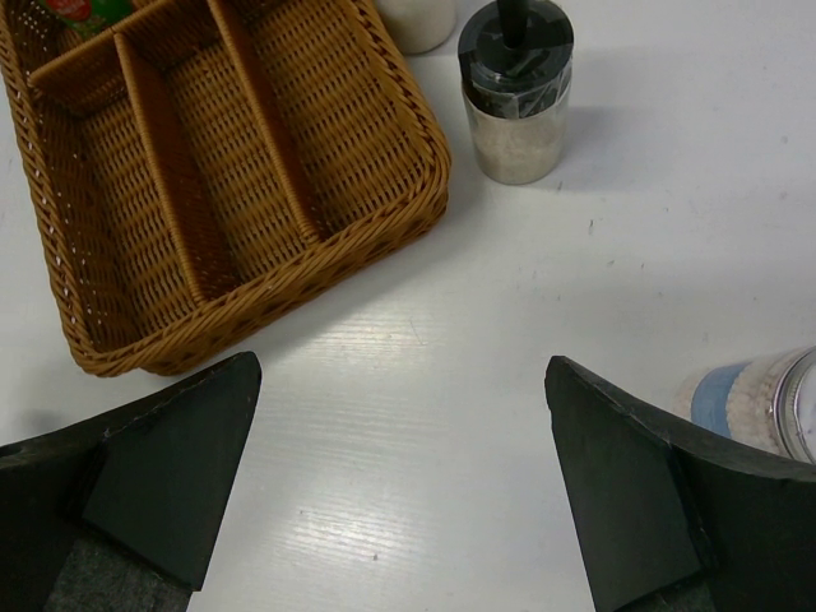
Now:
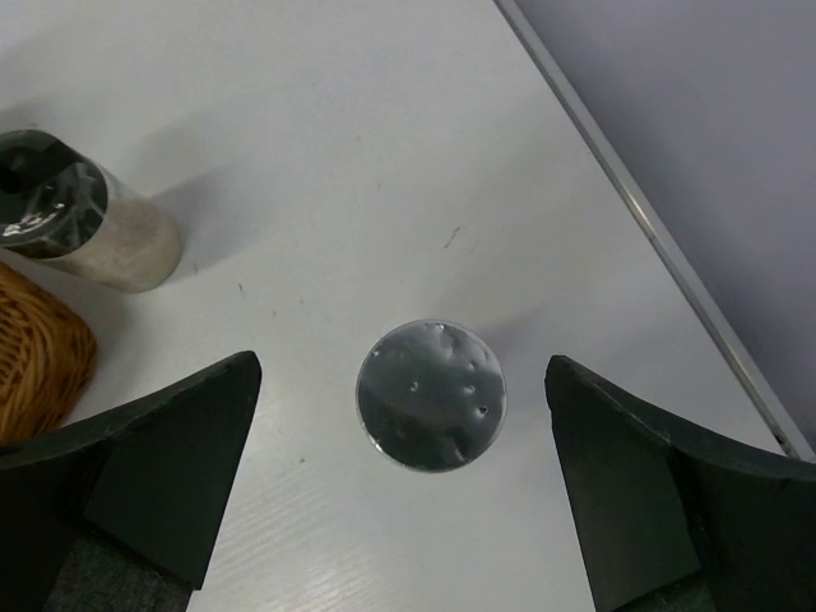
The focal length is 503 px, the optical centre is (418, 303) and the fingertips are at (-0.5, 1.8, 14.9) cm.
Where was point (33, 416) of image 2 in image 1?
[381, 240]
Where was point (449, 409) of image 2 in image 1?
out of view
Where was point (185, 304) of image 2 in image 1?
[535, 213]
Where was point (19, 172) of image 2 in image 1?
[527, 32]
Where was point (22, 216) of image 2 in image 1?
[508, 69]
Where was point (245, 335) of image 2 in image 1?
[572, 269]
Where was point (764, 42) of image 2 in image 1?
out of view
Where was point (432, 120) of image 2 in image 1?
out of view
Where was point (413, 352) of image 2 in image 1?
out of view
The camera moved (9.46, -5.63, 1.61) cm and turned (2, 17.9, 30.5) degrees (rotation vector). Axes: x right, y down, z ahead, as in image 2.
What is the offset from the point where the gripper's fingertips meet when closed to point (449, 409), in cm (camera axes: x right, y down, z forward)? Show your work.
Same point in image 1: out of view, so can't triangulate
Depth by eye: about 18.2 cm
Right of the camera = (x - centre x) * depth / focal length = (449 - 418) * 18.2 / 503 = 1.1 cm
Down from the camera = (y - centre y) * depth / focal length = (409 - 303) * 18.2 / 503 = 3.8 cm
From the fingertips = (right, down, depth) - fingertips = (1.1, 3.8, 18.2) - (-0.5, 1.8, 14.9) = (1.6, 2.0, 3.3) cm
Would the fingertips close on that exact spot? no
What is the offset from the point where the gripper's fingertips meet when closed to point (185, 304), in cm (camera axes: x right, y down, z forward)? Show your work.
Same point in image 1: (535, 213)
Lens distortion: small
Without the rotation = (535, 213) rotated by (-2, -17.9, -30.5) degrees = (326, 226)
Shift in x = 326 - 185 = 141 px
Pixels from centre = 326 - 418 = -92 px
Depth = (focal length * move right - pixels from centre * move ahead) / shift = (503 * 9.46 - (-92) * 1.61) / 141 = (4758.38 - (-148.12)) / 141 = 4906.5 / 141 = 34.8 cm
Right of the camera = (x - centre x) * depth / focal length = (185 - 418) * 34.8 / 503 = -16.1 cm
Down from the camera = (y - centre y) * depth / focal length = (304 - 303) * 34.8 / 503 = 0.1 cm
From the fingertips = (right, down, depth) - fingertips = (-16.1, 0.1, 34.8) - (-0.5, 1.8, 14.9) = (-15.6, -1.7, 19.9) cm
Would the fingertips close on that exact spot? no
